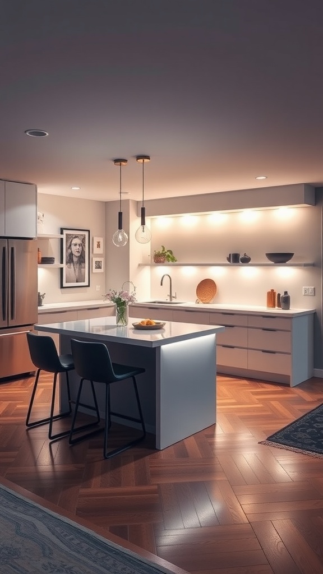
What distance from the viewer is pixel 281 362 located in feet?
19.4

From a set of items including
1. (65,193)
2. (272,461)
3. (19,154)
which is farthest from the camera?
(65,193)

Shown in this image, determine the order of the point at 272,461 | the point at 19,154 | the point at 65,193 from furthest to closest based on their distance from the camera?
1. the point at 65,193
2. the point at 19,154
3. the point at 272,461

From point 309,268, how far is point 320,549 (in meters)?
4.31

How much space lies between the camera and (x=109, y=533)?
261 cm

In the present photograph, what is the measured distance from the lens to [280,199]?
6.20m

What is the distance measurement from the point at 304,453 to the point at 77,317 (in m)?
4.02

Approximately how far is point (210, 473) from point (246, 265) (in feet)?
12.1

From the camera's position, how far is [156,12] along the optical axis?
200cm

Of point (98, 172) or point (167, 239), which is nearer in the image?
point (98, 172)

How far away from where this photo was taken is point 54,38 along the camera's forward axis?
2.22 meters

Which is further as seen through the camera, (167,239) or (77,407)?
(167,239)

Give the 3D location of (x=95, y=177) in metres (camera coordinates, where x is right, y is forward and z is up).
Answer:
(-0.78, 5.68, 1.27)

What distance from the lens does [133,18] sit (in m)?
2.04

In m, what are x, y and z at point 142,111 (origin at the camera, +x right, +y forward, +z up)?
(-0.13, 3.25, 1.17)

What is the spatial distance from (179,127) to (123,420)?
8.62 feet

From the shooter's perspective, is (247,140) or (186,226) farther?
(186,226)

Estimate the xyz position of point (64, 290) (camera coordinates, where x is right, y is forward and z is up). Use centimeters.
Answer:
(-147, 737, -6)

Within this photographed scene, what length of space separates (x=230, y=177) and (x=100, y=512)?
156 inches

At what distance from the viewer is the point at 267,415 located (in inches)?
186

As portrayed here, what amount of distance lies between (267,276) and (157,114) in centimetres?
386

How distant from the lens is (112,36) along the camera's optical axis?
2.19 meters

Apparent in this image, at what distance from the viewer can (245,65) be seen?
99.7 inches
